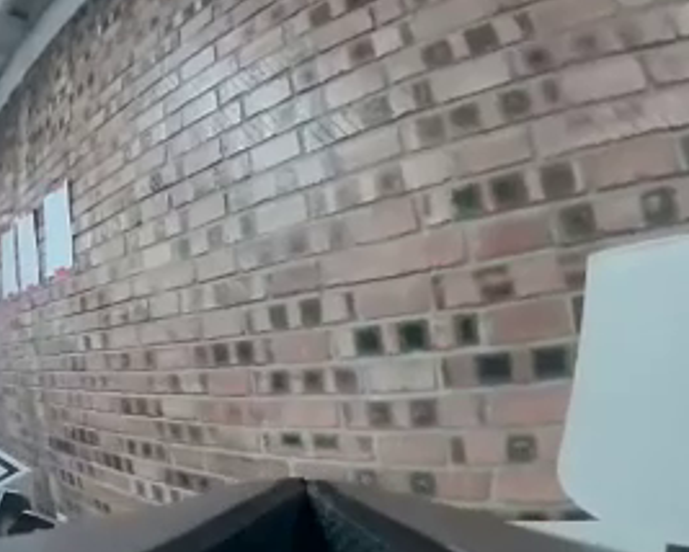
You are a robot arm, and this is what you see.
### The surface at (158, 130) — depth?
32.4 inches

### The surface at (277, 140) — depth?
26.5 inches

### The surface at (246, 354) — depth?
27.8 inches

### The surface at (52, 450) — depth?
44.5 inches

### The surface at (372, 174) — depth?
23.4 inches

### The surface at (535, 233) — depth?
19.4 inches

